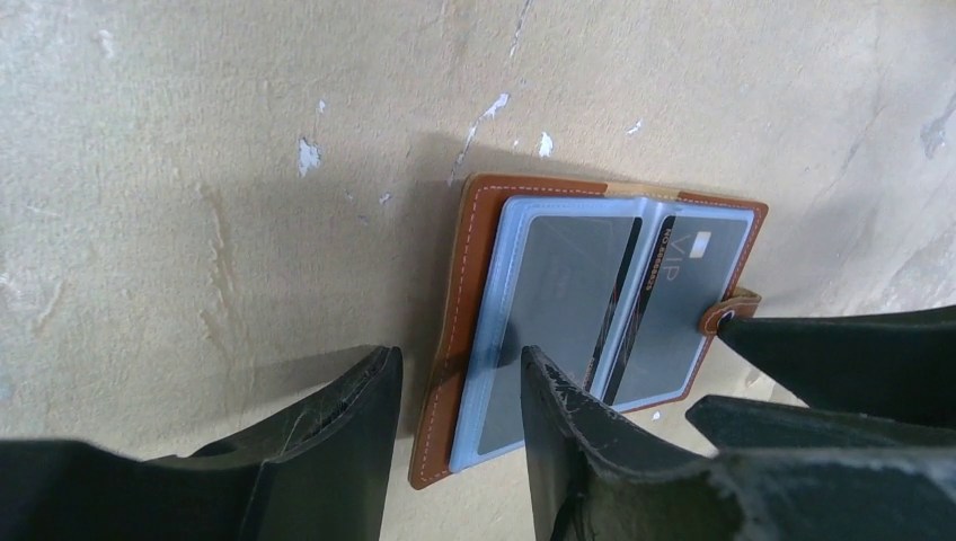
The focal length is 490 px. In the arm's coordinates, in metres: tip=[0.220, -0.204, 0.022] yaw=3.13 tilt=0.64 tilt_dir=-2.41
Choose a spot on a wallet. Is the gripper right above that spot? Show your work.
Wallet: at (568, 245)
Spot straight below the gripper: (455, 352)
Error right in the picture ≈ 0.040 m
Error up in the picture ≈ 0.029 m
Picture right, in the arm's axes = (cos(yaw), sin(yaw)) = (cos(3.13), sin(3.13)) = (-1.000, 0.012)
Picture up, in the arm's axes = (-sin(yaw), cos(yaw)) = (-0.012, -1.000)
Move = error right × picture right + error up × picture up = 0.040 × (-1.000, 0.012) + 0.029 × (-0.012, -1.000) = (-0.040, -0.029) m
New position = tip + move = (0.220, -0.204) + (-0.040, -0.029) = (0.180, -0.233) m
Distance to move = √((-0.040)² + (-0.029)²) = 0.049 m
Lined up (within 0.02 m)? 0.049 ≥ 0.02, so no
